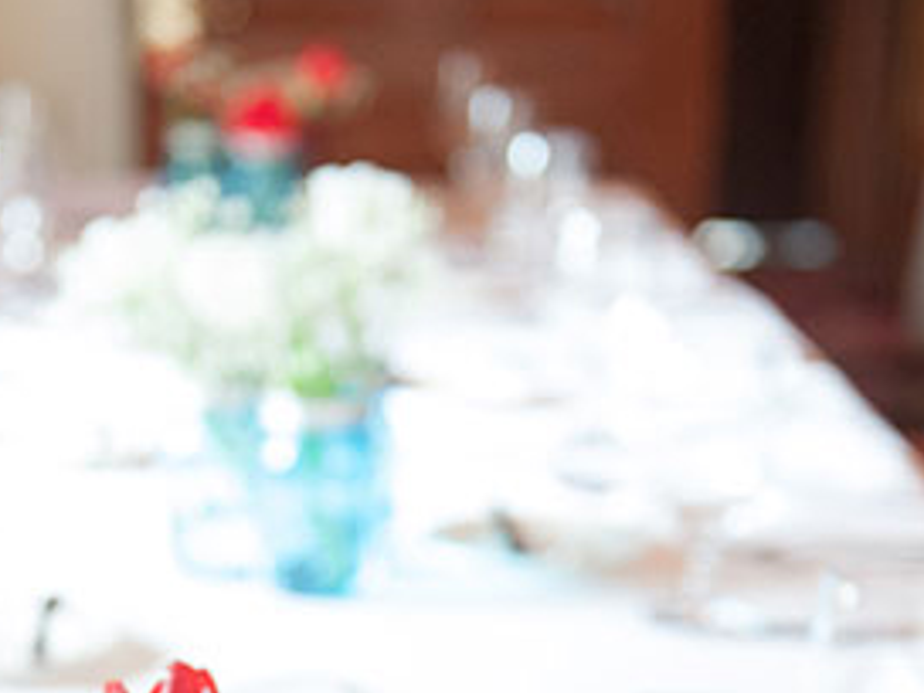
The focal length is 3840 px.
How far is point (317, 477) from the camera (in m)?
2.161
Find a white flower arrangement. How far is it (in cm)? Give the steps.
Location: (263, 280)
Edge pixels: (66, 290), (426, 270)
Apparent size = √((426 - 66)² + (290 - 270)²) = 361 px
Actual size ≈ 21.6 cm
Distance from the camera = focal length · actual size / apparent size = 3840 · 21.6 / 361 = 229.8 cm
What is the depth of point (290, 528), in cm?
218.1
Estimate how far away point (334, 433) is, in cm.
214.4
